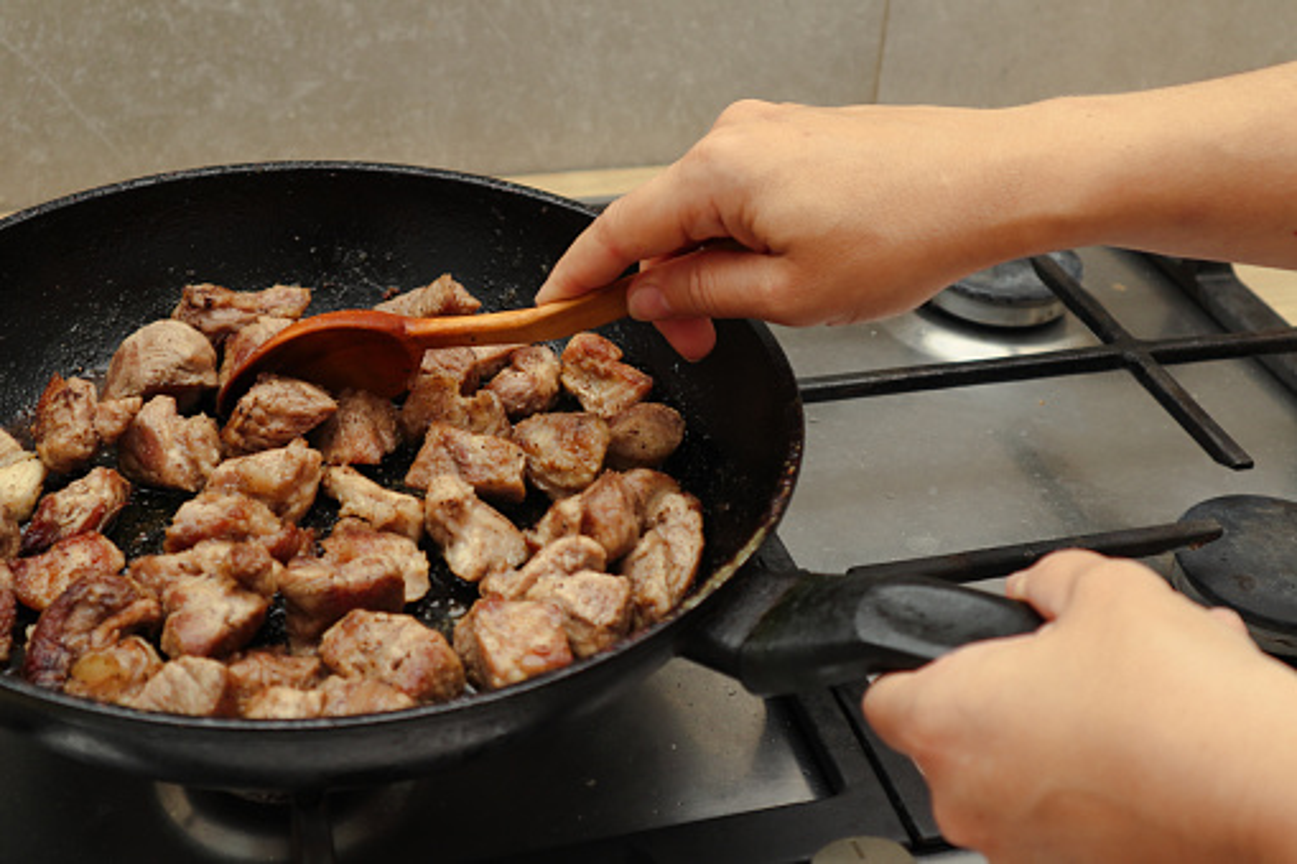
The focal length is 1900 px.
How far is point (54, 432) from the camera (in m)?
0.722
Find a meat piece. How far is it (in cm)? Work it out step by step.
Location: (393, 653)
Opposite edges: (327, 633), (462, 676)
Size in pixels = √((462 - 327)² + (676 - 633)²) = 142 px
Real size ≈ 4.7 cm
Distance = focal length · real size / size in pixels = 1900 · 4.7 / 142 = 62.9 cm
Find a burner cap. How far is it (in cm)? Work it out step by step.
Location: (1007, 294)
Opposite edges: (936, 307), (1079, 276)
Size in pixels = √((1079 - 936)² + (307 - 276)²) = 146 px
Real size ≈ 6.7 cm
Distance = focal length · real size / size in pixels = 1900 · 6.7 / 146 = 87.2 cm
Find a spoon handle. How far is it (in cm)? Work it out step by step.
Location: (523, 322)
Opposite edges: (408, 337), (625, 307)
Size in pixels = √((625 - 408)² + (337 - 307)²) = 219 px
Real size ≈ 8.0 cm
Distance = focal length · real size / size in pixels = 1900 · 8.0 / 219 = 69.4 cm
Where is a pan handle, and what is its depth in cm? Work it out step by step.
Location: (870, 630)
Opposite edges: (740, 651), (1030, 607)
Size in pixels = √((1030 - 740)² + (651 - 607)²) = 293 px
Real size ≈ 8.5 cm
Distance = focal length · real size / size in pixels = 1900 · 8.5 / 293 = 55.1 cm
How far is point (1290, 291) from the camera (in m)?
0.927
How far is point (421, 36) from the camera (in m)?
0.893
